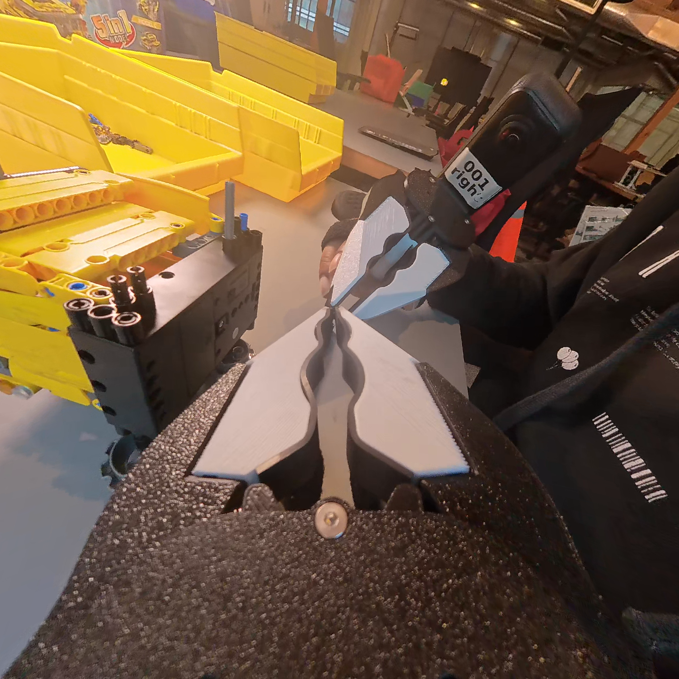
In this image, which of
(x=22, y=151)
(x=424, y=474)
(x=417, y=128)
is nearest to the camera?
(x=424, y=474)

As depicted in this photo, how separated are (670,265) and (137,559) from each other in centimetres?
31.7

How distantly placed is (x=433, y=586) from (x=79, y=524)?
0.173 meters

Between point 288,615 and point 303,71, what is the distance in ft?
3.386

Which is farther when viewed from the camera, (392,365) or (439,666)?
(392,365)

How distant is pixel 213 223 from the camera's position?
0.166 m

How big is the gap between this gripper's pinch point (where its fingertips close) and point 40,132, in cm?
31.8

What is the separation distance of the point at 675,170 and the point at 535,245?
353.1cm

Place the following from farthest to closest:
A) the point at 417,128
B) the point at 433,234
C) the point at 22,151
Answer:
the point at 417,128, the point at 22,151, the point at 433,234

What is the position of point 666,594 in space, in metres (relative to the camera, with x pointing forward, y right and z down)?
(0.120, 0.137, 0.107)

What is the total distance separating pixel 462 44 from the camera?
4.391 metres

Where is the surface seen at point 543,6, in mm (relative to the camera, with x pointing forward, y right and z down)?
(4065, 2909, -4751)

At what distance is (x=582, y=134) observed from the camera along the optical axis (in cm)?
78.6

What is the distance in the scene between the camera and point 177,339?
11.8 cm

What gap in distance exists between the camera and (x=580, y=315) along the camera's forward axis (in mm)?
248

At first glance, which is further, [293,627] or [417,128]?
[417,128]

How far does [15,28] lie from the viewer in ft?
1.136

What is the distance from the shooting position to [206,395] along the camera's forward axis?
84 mm

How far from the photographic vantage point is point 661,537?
0.129 m

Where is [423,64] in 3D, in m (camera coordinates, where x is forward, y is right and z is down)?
(4.055, 1.201, -3.914)

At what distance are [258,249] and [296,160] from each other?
299 millimetres

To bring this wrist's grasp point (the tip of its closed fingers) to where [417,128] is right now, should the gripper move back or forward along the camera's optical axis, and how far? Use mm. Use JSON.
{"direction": "forward", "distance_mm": 964}

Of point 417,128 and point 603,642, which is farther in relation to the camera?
point 417,128

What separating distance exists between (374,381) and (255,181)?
0.461m

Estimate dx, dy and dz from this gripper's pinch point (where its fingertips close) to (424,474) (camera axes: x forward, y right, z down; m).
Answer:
(-0.089, 0.019, 0.045)

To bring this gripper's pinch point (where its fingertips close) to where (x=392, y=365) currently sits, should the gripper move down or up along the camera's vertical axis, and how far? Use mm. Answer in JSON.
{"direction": "down", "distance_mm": 23}

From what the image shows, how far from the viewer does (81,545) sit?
131mm
